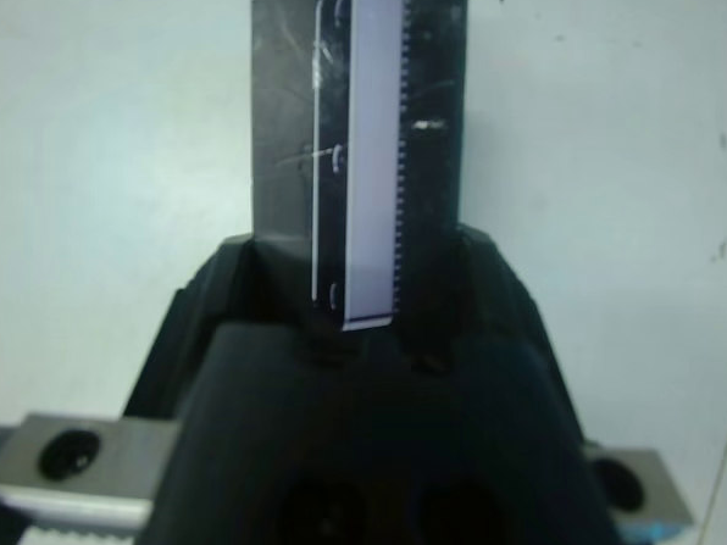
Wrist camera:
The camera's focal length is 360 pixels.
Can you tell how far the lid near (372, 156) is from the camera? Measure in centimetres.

8.4 centimetres.

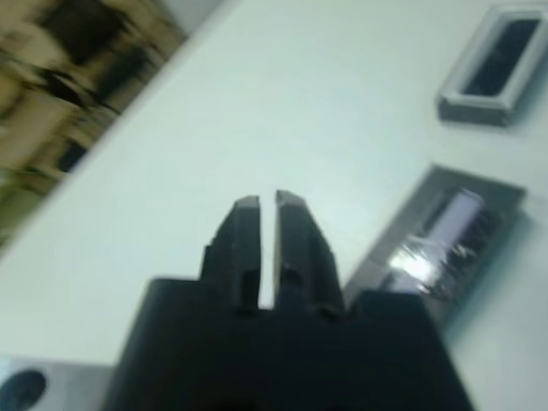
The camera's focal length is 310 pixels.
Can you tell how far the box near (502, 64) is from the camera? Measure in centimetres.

23.1 centimetres.

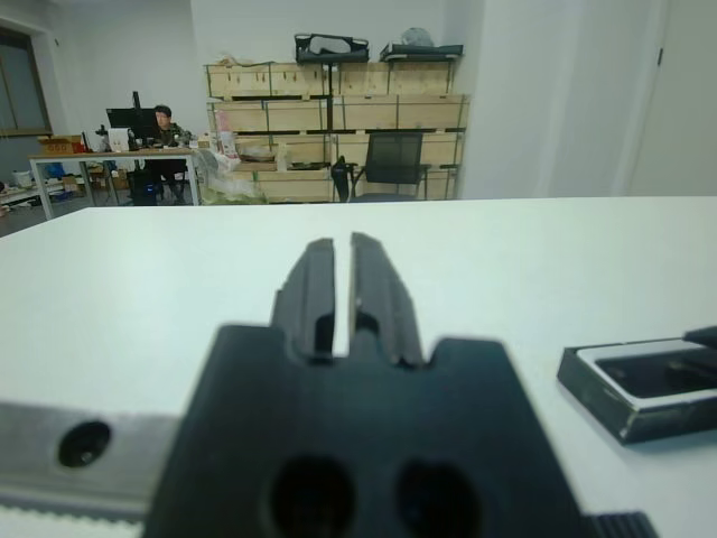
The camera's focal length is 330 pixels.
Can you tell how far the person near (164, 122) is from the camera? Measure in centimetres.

282.1 centimetres.

